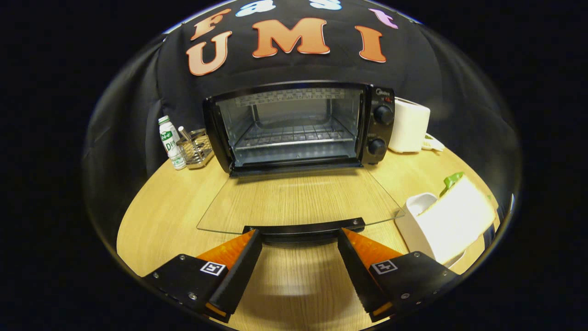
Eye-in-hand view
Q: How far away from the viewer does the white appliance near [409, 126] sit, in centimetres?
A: 27.7
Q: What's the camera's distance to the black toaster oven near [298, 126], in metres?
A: 0.410
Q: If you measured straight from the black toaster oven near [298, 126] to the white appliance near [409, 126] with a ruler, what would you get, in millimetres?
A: 301
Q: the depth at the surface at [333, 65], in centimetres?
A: 46.7
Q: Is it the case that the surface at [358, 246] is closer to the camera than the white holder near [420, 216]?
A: Yes.
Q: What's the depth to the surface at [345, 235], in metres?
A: 0.124
